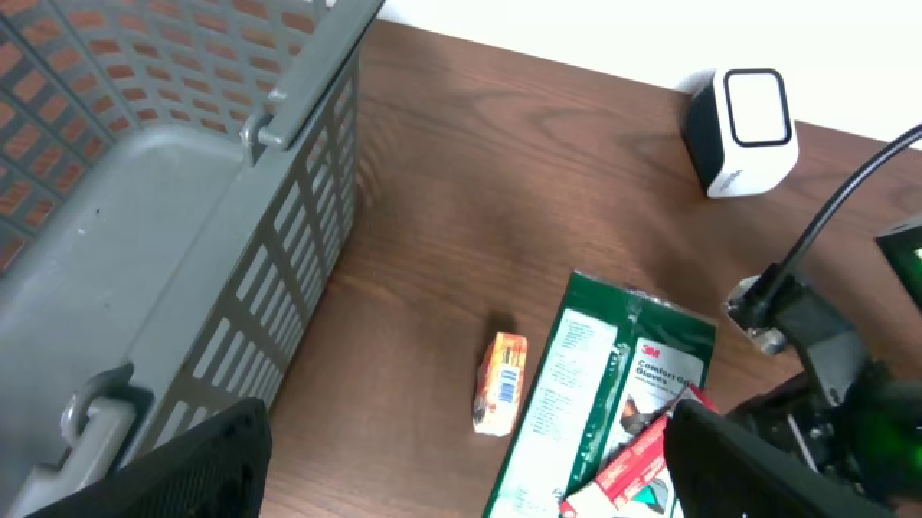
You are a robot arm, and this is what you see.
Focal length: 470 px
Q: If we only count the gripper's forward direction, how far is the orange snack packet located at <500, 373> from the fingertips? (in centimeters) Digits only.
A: 21.7
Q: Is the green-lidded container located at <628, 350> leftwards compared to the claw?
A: No
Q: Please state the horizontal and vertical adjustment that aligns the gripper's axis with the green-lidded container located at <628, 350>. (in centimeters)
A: 14.7 right, then 18.3 down
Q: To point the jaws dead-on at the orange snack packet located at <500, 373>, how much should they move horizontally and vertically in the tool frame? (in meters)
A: 0.029 right, then 0.167 down
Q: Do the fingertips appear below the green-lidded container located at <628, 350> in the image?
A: Yes
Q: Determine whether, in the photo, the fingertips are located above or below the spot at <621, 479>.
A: Above
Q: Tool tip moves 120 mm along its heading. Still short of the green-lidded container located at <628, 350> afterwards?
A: Yes
